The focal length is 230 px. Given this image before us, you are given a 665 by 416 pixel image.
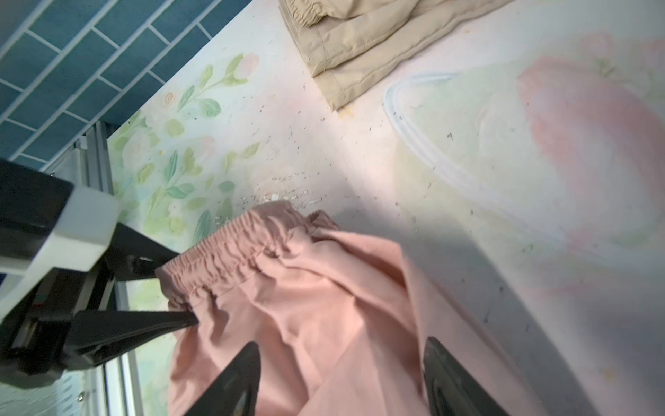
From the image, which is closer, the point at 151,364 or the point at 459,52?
the point at 459,52

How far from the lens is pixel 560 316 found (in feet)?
0.556

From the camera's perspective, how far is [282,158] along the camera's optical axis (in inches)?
11.32

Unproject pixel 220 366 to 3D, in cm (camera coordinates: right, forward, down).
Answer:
(-8.4, 16.7, 10.0)

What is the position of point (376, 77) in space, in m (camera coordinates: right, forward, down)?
(0.043, 0.261, -0.143)

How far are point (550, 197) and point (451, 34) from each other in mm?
186

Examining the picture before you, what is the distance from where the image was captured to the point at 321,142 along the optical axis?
10.77 inches

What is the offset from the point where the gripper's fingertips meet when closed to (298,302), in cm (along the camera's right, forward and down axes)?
(-2.8, 8.0, 1.0)

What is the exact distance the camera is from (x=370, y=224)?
0.231 m

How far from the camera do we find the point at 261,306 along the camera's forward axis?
6.84 inches

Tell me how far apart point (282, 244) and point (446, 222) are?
0.469ft

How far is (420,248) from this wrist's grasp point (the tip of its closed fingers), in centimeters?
14.1

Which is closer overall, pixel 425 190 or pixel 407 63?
pixel 425 190

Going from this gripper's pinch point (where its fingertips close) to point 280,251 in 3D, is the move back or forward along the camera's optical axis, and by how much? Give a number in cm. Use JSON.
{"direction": "forward", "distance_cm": 8.3}

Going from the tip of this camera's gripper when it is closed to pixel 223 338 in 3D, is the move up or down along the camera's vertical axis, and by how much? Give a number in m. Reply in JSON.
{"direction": "down", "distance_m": 0.035}

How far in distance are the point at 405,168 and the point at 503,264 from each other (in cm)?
11.2

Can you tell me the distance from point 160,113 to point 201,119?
0.340 feet

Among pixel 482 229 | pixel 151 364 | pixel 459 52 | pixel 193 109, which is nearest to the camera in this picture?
pixel 482 229

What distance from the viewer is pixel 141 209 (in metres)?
0.353

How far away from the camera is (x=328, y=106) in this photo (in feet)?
0.924

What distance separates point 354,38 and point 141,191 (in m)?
0.371

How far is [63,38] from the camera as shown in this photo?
0.355 meters

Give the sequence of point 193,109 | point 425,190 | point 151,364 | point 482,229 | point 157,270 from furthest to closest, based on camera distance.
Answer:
point 193,109 → point 151,364 → point 425,190 → point 482,229 → point 157,270

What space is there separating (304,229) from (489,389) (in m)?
0.149

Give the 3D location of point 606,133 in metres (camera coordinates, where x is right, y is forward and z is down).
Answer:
(0.214, 0.186, -0.061)

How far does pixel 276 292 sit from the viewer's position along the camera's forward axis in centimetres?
17.7

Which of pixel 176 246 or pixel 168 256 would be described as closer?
pixel 168 256
